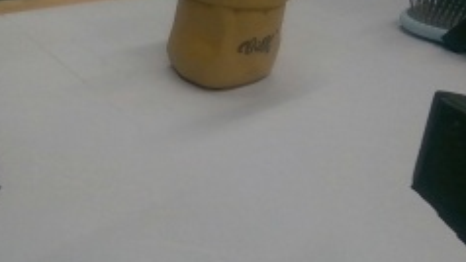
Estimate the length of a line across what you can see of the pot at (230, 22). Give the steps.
True size ≈ 7.7 cm
Opposite edges: (176, 11), (281, 33)
Size in the image = sqrt((281 - 176)^2 + (33 - 11)^2) = 107 px
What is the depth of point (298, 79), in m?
0.334
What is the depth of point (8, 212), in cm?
19.1
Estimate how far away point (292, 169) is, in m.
0.236
